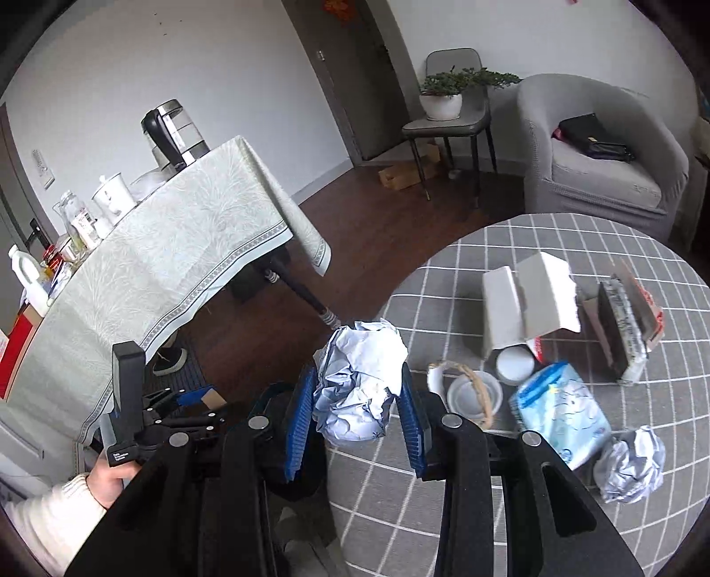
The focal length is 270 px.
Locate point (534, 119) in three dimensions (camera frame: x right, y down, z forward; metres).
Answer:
(0.575, -0.575, 0.582)

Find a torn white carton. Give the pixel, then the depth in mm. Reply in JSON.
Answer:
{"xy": [528, 306], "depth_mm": 171}

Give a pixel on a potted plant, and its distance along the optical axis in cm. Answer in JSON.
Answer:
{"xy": [443, 97], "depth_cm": 99.1}

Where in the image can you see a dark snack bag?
[621,328]

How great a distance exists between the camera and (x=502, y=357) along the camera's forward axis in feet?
0.609

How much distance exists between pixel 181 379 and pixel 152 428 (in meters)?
1.161

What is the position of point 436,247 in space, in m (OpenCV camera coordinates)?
(0.357, -0.223, 1.130)

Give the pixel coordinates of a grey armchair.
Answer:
(592, 177)

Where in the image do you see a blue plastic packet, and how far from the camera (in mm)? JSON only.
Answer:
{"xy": [559, 412], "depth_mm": 134}

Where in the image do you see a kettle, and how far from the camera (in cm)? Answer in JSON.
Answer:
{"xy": [172, 133], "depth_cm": 47.9}

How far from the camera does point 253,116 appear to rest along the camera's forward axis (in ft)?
4.975

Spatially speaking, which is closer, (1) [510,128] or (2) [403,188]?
(1) [510,128]

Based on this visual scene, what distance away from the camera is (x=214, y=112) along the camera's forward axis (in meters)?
1.325

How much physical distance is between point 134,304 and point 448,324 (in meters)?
0.629

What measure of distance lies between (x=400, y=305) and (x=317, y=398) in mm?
175

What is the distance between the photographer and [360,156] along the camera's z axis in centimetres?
222.6

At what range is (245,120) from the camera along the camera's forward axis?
149.6 cm

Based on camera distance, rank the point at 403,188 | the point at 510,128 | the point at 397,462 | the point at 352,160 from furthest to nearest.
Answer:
the point at 352,160 > the point at 403,188 > the point at 510,128 > the point at 397,462

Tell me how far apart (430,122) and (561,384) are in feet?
4.555

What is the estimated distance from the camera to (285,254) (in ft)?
4.700

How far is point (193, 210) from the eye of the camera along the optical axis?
498mm

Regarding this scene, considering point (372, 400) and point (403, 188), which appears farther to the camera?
point (403, 188)

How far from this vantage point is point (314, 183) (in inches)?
82.29
